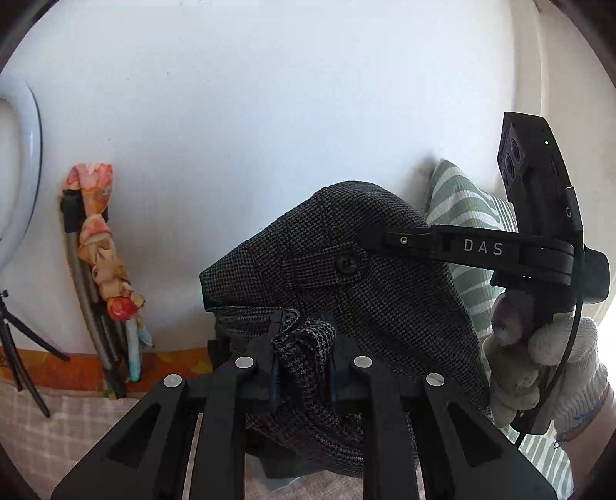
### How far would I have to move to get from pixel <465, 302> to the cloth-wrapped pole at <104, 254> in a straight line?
0.552 m

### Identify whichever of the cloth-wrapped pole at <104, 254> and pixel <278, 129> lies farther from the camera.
pixel <278, 129>

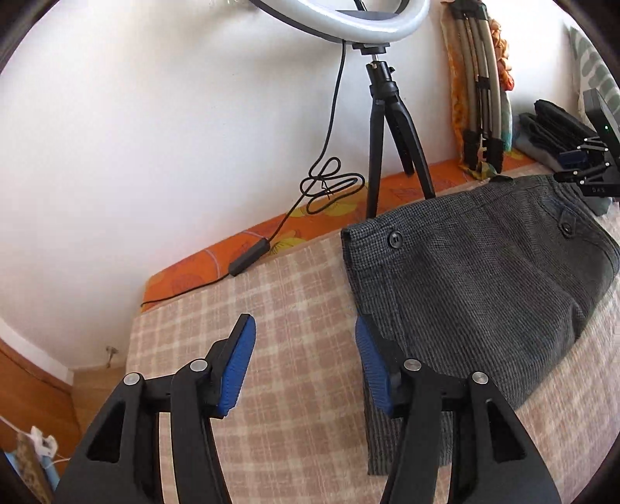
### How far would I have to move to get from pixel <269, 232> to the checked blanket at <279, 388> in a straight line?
0.233 m

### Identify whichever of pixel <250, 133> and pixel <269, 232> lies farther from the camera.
pixel <269, 232>

